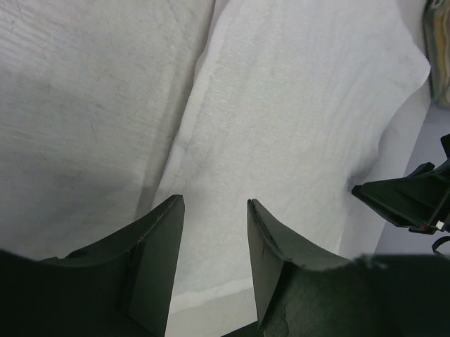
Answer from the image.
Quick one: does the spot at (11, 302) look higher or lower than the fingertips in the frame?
lower
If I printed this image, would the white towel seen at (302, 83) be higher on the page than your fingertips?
yes
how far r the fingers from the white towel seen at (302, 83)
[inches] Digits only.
5.8
